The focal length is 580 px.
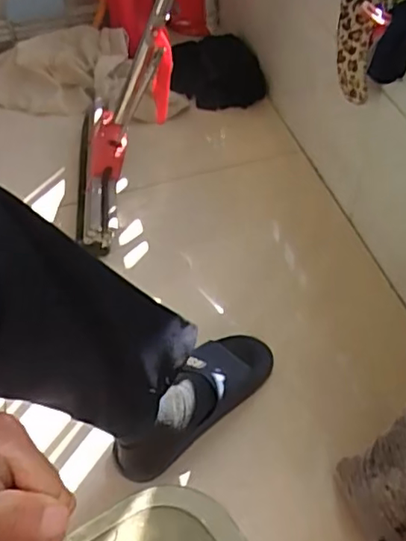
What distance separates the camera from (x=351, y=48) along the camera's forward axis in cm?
77.4

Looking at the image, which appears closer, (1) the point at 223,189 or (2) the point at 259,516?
(2) the point at 259,516

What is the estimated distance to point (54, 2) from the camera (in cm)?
133.4

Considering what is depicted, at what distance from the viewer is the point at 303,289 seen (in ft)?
3.096

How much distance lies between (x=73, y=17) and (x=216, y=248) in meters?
0.706

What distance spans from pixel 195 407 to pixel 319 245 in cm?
38.0

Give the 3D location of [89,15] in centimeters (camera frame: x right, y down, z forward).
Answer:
(-27.5, -61.8, 138.3)

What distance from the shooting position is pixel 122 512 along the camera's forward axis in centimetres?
47.7

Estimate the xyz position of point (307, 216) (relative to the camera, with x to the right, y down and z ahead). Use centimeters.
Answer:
(18.7, -9.7, 101.6)

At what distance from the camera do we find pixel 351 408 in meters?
0.839

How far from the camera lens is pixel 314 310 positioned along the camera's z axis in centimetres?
93.2

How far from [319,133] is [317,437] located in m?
0.527

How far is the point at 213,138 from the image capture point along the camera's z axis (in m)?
1.169

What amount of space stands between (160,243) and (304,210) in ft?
0.861

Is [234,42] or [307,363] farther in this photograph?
[234,42]

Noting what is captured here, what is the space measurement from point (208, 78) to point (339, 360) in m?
0.684

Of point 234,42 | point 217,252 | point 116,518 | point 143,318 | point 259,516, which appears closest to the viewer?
point 116,518

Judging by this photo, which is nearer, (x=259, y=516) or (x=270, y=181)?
(x=259, y=516)

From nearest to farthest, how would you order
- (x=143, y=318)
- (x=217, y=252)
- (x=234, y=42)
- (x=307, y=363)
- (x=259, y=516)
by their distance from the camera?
(x=143, y=318), (x=259, y=516), (x=307, y=363), (x=217, y=252), (x=234, y=42)

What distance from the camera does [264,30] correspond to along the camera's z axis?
1158 mm

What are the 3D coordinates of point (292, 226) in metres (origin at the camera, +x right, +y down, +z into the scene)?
(0.158, -0.078, 1.006)

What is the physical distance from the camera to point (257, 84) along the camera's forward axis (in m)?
1.231

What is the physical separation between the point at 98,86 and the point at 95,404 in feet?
2.656
